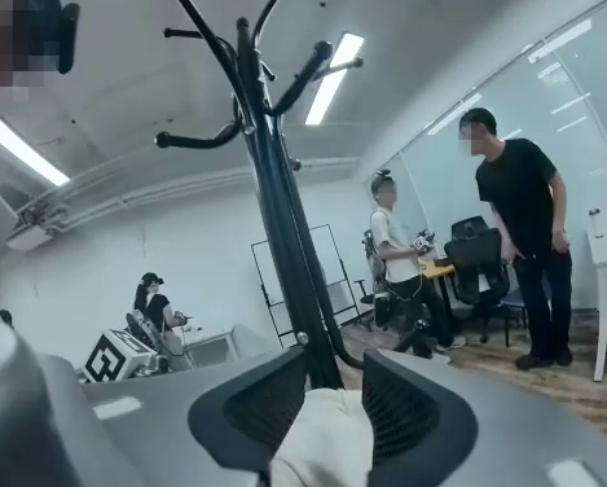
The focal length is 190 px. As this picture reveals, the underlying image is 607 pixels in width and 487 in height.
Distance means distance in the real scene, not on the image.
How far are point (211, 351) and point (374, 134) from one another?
4221 millimetres

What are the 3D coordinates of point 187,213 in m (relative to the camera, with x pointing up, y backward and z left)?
(0.486, -2.958, 1.856)

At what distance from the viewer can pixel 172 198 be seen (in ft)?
9.690

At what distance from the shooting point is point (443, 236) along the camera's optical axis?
2129 millimetres

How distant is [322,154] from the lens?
3620 millimetres

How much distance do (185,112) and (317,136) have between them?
7.086 ft

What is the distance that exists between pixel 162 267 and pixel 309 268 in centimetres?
327.7

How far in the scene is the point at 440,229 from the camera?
7.058 ft

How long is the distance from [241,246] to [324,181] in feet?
6.263

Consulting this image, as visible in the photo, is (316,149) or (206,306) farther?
(316,149)

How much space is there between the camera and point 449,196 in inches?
75.56

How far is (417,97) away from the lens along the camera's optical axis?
1.918 metres

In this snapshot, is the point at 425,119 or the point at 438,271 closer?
the point at 438,271

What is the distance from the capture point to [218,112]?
2604 mm

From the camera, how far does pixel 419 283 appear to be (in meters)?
1.336

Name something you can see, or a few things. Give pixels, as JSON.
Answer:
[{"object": "cream cloth", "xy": [313, 483]}]

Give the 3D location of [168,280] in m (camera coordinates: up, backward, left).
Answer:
(-0.518, -2.667, 2.011)

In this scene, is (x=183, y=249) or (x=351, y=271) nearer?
(x=183, y=249)
